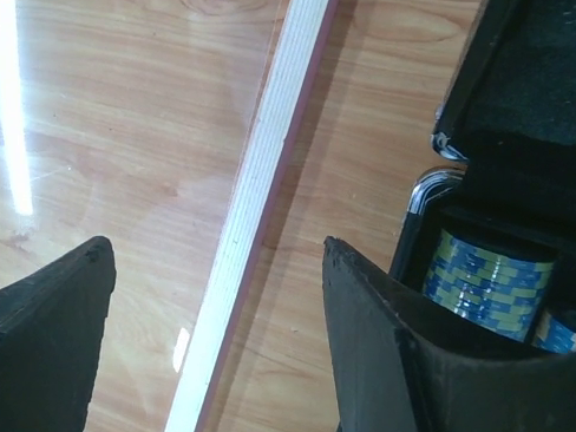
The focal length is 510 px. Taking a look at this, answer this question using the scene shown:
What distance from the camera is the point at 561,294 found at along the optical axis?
0.208 meters

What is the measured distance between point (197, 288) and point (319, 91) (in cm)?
11.9

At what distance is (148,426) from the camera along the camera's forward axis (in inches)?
11.53

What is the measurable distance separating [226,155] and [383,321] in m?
0.174

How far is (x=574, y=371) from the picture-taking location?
0.044 meters

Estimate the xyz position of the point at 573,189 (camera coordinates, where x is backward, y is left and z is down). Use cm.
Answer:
(-18.0, -9.5, -0.9)

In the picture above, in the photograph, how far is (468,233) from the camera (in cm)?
19.4

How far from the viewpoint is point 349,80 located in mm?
229

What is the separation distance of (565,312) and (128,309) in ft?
0.689

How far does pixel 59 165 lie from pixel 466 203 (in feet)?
0.696

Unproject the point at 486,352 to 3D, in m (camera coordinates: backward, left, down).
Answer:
(-0.071, -0.026, 0.018)

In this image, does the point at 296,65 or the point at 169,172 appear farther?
the point at 169,172

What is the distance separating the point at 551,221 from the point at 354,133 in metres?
0.086

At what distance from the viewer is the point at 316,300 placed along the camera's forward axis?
9.95 inches

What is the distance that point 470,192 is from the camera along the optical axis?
0.621 feet

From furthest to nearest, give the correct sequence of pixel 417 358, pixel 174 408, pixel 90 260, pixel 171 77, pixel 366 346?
pixel 174 408
pixel 171 77
pixel 90 260
pixel 366 346
pixel 417 358

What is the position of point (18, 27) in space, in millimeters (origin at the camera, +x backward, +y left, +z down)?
(-264, 152, -106)

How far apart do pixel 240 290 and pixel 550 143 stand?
0.482ft

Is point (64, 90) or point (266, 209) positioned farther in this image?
point (64, 90)

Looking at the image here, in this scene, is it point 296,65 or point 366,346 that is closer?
point 366,346

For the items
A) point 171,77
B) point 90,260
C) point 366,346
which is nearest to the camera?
point 366,346

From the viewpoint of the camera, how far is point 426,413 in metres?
0.068

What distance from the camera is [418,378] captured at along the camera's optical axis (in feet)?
0.233
